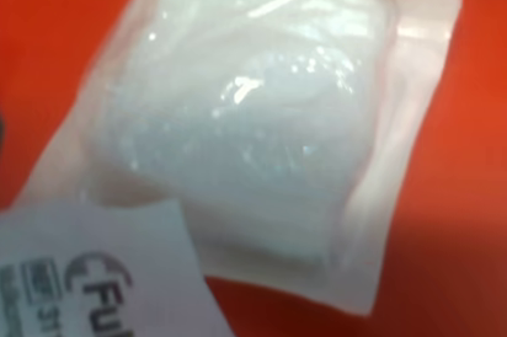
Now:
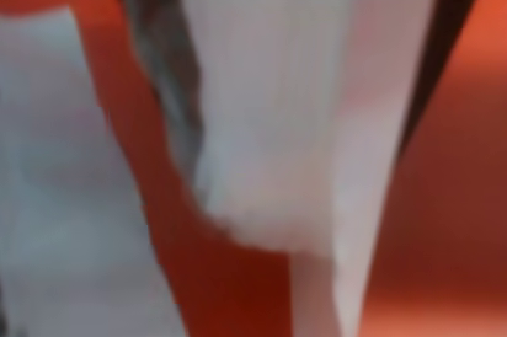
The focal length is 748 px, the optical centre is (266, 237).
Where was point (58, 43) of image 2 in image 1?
[171, 228]
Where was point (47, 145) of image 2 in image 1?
[178, 329]
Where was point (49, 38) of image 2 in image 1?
[164, 225]
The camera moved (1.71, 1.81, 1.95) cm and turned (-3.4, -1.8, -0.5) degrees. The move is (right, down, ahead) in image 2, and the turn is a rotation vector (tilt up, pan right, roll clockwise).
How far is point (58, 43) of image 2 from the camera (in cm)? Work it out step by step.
In image 1: (171, 228)
Lens distortion: small
Corrected for the turn = (171, 228) rotated by (3.4, 1.8, 0.5) degrees = (195, 183)
Shift in y = 183 − 43 = 140 px
Pixels from centre = 183 − 237 = -54 px
Depth = (focal length × move down − pixels from centre × move ahead) / shift = (748 × 1.81 − (-54) × 1.95) / 140 = (1353.88 − (-105.3)) / 140 = 1459.18 / 140 = 10.4 cm
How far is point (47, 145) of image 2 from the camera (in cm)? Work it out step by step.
In image 1: (178, 329)
Lens distortion: small
Corrected for the turn = (178, 329) rotated by (3.4, 1.8, 0.5) degrees = (202, 283)
Shift in x = 202 − 47 = 155 px
Pixels from centre = 202 − 266 = -64 px
Depth = (focal length × move right − pixels from centre × move ahead) / shift = (748 × 1.71 − (-64) × 1.95) / 155 = (1279.08 − (-124.8)) / 155 = 1403.88 / 155 = 9.1 cm
